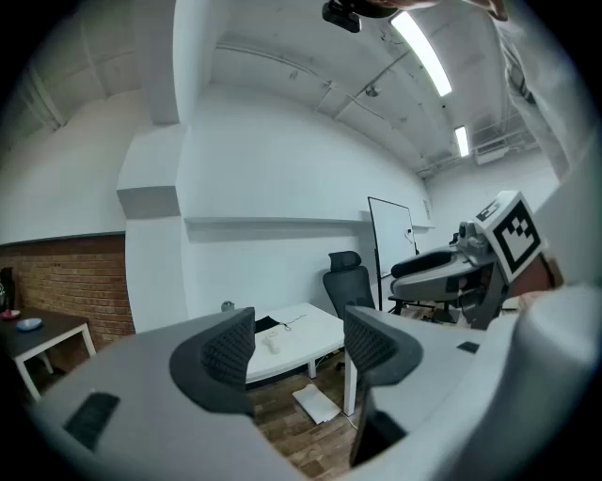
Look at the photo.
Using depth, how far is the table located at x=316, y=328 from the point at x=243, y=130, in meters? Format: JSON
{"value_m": 1.639}
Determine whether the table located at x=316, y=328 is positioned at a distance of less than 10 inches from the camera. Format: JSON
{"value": false}
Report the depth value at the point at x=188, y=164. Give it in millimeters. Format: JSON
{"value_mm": 794}
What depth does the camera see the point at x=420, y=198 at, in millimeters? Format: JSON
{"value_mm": 2772}
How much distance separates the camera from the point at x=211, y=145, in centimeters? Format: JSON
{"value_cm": 90.6}
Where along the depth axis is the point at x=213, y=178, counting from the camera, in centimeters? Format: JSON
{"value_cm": 89.3}
